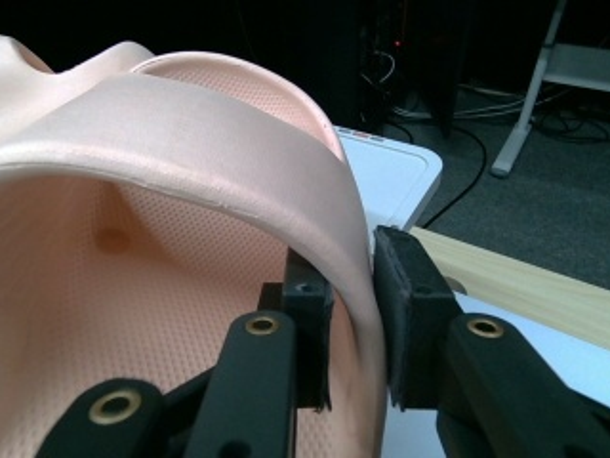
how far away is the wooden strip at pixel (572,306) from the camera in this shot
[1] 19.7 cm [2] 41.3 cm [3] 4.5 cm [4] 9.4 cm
2
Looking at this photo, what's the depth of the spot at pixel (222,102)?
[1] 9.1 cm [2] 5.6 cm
1
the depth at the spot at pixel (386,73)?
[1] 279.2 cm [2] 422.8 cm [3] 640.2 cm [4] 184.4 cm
4
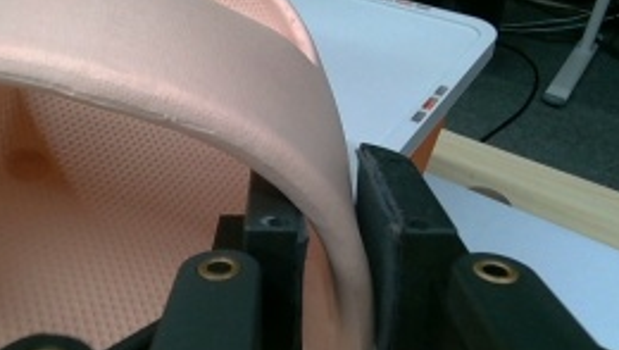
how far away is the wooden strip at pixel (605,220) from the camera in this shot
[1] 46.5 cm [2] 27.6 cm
1
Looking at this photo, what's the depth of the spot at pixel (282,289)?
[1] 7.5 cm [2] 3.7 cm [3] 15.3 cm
1
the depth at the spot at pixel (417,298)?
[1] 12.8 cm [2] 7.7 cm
2
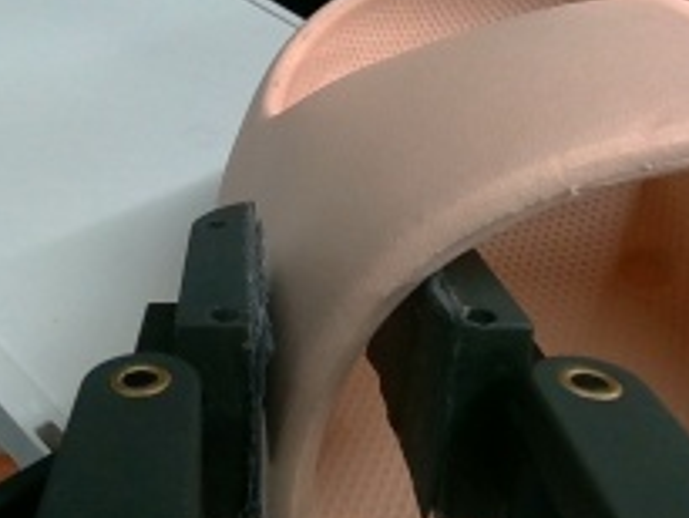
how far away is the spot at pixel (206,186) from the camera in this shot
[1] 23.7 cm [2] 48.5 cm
1
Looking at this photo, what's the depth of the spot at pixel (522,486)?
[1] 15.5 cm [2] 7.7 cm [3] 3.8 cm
2
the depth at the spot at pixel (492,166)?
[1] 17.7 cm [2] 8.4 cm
2
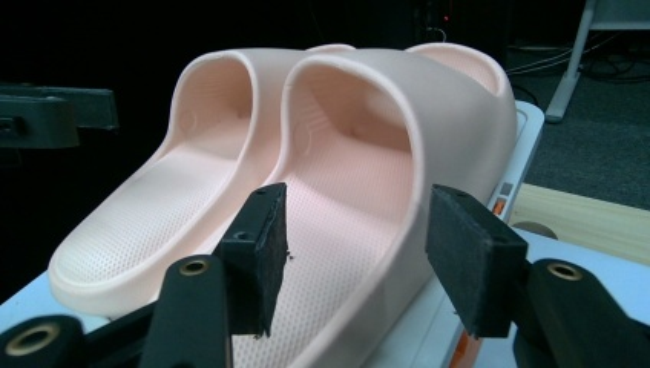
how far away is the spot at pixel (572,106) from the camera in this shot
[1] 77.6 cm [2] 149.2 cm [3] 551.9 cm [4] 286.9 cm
2
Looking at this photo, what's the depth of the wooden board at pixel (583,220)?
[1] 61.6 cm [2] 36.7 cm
2
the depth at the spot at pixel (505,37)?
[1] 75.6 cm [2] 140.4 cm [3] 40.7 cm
2
